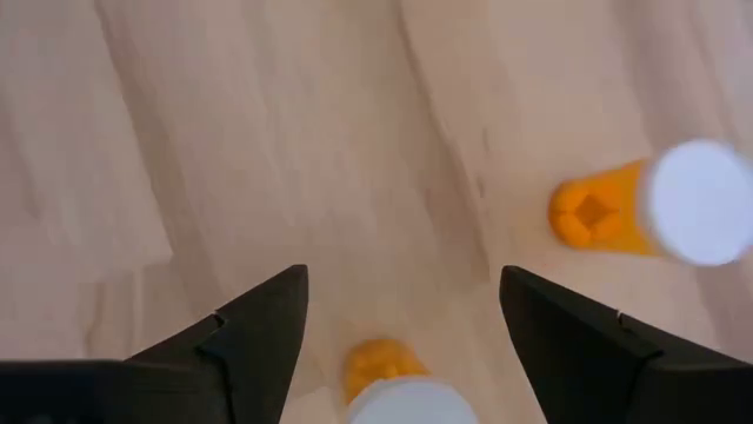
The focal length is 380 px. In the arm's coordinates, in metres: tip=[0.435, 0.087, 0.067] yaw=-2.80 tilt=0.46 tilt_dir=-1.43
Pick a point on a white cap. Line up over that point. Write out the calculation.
White cap: pixel (699, 178)
Spot straight below the gripper: (378, 267)
Offset right in the image ≈ 0.108 m
Offset up in the image ≈ 0.034 m
Image right, in the arm's axes = (cos(yaw), sin(yaw)) = (cos(-2.80), sin(-2.80)) = (-0.942, -0.335)
Image up, in the arm's axes = (-sin(yaw), cos(yaw)) = (0.335, -0.942)
Move = offset right · image right + offset up · image up = 0.108 · (-0.942, -0.335) + 0.034 · (0.335, -0.942) = (-0.090, -0.068) m
New position = tip + move = (0.435, 0.087) + (-0.090, -0.068) = (0.345, 0.019) m
Distance to move = √((-0.090)² + (-0.068)²) = 0.113 m
Already lined up (within 0.02 m)? 0.113 ≥ 0.02, so no
